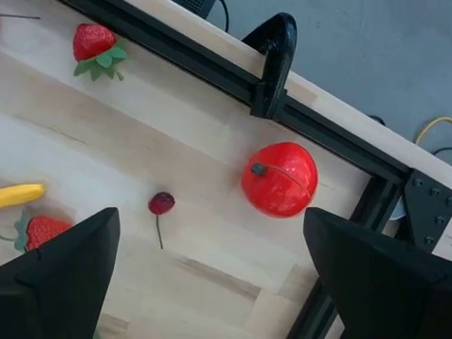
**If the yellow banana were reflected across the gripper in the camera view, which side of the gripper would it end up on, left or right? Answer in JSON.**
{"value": "right"}

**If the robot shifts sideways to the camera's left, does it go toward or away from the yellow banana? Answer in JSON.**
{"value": "toward"}

